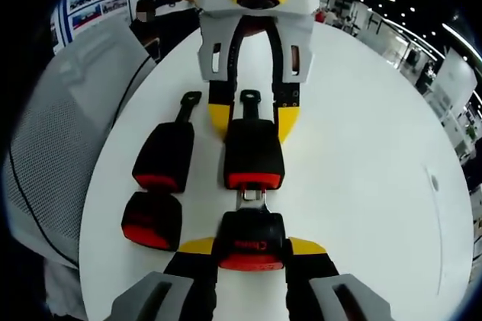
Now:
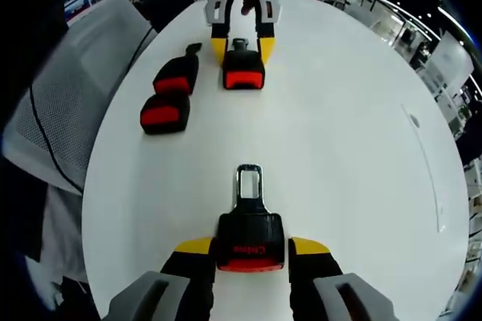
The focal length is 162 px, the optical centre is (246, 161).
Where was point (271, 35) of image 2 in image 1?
[296, 103]
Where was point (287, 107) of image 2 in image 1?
[307, 216]
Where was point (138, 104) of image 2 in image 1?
[122, 185]
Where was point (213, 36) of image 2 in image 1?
[211, 102]
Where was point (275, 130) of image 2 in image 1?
hidden
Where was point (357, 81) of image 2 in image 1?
[384, 150]
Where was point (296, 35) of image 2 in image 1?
[316, 80]
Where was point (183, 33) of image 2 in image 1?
[182, 71]
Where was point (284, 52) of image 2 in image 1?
[305, 114]
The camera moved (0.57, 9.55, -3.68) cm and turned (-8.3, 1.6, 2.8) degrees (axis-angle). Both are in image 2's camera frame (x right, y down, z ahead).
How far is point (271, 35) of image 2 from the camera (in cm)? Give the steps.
In image 1: (296, 103)
Lens distortion: too large to triangulate
Estimated depth ≈ 17.2 cm
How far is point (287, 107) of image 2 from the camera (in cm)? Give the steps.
In image 1: (307, 216)
Lens distortion: too large to triangulate
Estimated depth ≈ 18.7 cm
